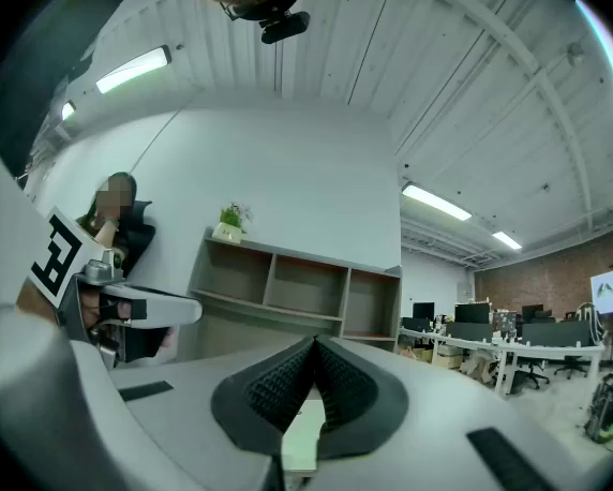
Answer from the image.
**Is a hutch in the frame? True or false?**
true

